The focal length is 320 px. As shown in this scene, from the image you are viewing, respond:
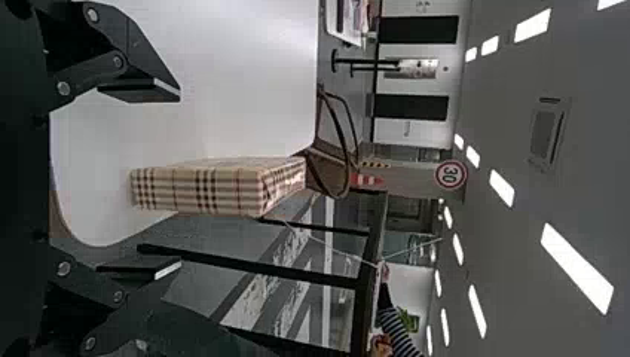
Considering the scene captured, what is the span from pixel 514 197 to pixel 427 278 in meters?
7.157

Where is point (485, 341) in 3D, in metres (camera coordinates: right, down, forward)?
(2.770, 2.760, 5.371)

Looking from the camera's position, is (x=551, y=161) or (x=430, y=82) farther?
(x=430, y=82)

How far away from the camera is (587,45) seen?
3152mm

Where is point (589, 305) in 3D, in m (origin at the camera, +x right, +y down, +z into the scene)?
(2.318, 1.109, 2.760)

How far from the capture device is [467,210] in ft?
24.812

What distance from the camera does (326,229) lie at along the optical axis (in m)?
2.368

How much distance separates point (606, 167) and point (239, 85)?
132.47 inches

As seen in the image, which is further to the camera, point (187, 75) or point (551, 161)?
point (551, 161)

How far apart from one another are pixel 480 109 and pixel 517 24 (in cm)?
227.7

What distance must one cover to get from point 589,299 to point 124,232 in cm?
365.1

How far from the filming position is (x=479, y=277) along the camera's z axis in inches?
240.04

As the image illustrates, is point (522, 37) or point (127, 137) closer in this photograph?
point (127, 137)

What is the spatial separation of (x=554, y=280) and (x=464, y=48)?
819.0 centimetres

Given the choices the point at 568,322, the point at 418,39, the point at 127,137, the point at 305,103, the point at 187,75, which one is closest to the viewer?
the point at 127,137

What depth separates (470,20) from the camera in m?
9.258

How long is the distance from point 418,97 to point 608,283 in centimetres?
862.2

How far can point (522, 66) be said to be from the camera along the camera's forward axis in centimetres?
488.5

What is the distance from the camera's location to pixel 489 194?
5927 millimetres

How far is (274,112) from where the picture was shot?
21.32 inches

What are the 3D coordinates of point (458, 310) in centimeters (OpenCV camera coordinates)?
(317.6, 305.8, 736.7)

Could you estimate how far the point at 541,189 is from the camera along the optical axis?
384.2cm

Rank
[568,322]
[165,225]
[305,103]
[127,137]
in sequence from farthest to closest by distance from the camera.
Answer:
[568,322]
[165,225]
[305,103]
[127,137]
